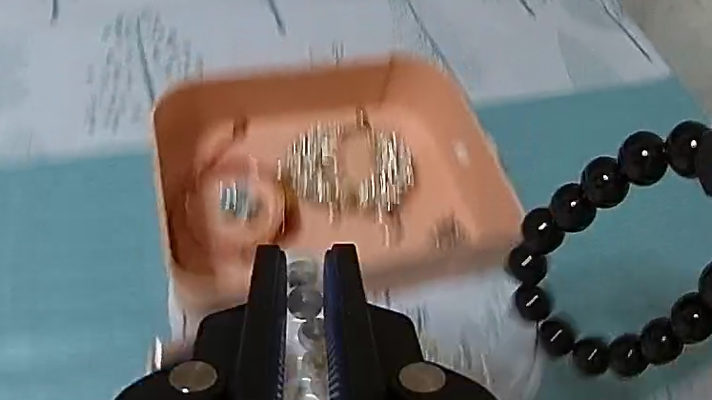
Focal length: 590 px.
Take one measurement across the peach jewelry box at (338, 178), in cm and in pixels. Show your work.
Actual size ≈ 18.4 cm
Edge pixels: (159, 201), (497, 159)
Size in the image = sqrt((497 - 159)^2 + (201 - 159)^2) = 341 px
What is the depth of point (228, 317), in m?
0.099
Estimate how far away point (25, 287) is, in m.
0.277
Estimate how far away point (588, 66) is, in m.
0.444
